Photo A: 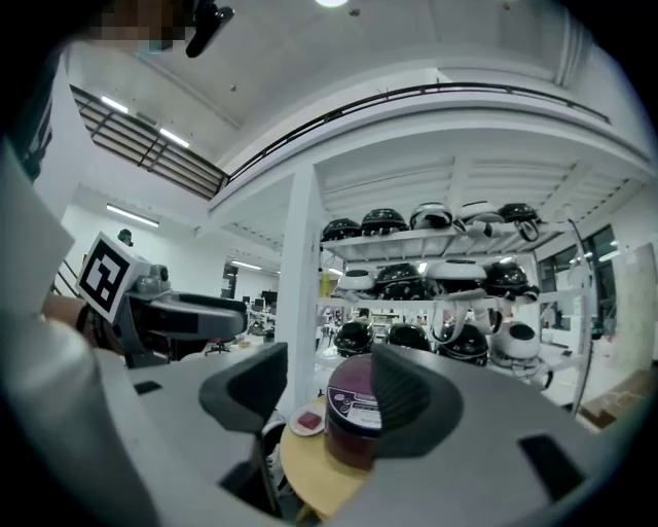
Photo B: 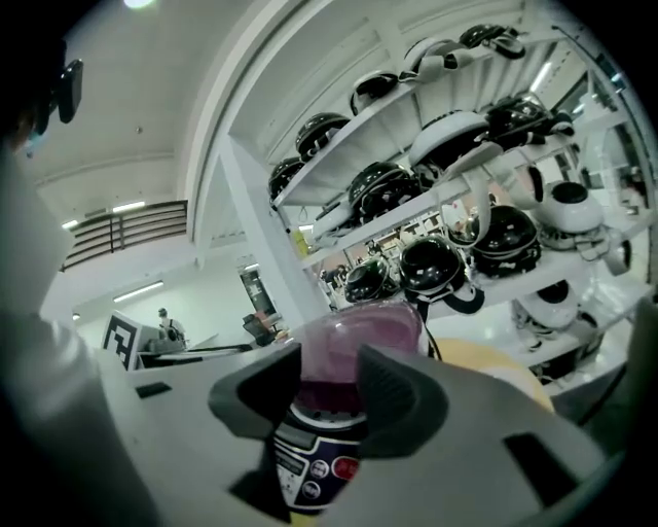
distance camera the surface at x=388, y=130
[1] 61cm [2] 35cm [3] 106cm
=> 1
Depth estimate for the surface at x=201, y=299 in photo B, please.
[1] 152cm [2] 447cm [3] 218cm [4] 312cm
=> 4
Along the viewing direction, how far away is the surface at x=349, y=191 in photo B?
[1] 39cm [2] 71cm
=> 2
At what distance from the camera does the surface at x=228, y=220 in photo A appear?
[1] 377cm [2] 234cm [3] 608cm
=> 2
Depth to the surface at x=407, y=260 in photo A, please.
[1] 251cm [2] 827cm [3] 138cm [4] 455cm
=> 3
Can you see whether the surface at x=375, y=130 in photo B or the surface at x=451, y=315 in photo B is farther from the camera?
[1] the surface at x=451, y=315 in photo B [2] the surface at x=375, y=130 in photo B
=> 2
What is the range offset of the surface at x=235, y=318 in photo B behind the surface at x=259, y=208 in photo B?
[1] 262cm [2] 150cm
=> 1
